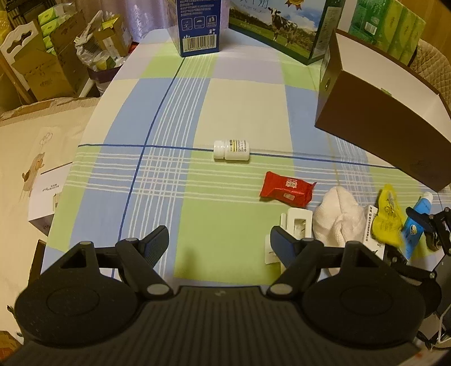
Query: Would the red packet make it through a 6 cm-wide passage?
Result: yep
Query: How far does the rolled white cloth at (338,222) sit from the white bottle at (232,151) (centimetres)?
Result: 15.7 cm
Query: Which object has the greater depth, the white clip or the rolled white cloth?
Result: the white clip
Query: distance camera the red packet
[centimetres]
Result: 23.8 cm
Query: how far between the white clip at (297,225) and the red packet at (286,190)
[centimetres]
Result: 4.3 cm
